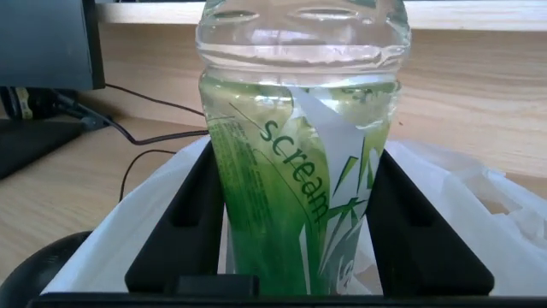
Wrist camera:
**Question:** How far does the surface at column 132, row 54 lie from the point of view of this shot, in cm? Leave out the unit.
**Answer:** 41.1

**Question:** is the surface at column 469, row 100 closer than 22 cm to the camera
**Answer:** No.

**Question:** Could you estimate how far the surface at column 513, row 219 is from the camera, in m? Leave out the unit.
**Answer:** 0.164

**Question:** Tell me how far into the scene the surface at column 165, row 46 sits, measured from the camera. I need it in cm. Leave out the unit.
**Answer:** 38.9

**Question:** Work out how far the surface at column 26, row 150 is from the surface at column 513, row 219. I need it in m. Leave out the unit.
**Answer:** 0.492

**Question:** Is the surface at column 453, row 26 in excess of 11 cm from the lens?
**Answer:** Yes.

